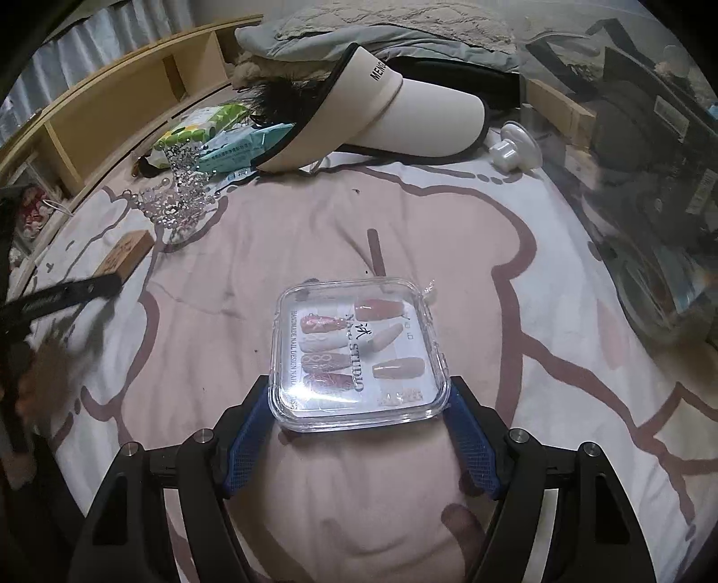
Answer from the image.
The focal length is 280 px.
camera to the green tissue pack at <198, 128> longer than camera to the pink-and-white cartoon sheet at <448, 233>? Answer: yes
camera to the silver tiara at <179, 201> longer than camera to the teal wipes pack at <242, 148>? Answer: no
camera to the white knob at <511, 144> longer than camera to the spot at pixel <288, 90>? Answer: no
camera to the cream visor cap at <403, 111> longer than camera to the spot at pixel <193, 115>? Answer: no
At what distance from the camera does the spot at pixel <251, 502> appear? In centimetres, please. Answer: The depth is 9.1 cm.
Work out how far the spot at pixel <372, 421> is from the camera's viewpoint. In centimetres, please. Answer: About 10.2 cm from the camera.
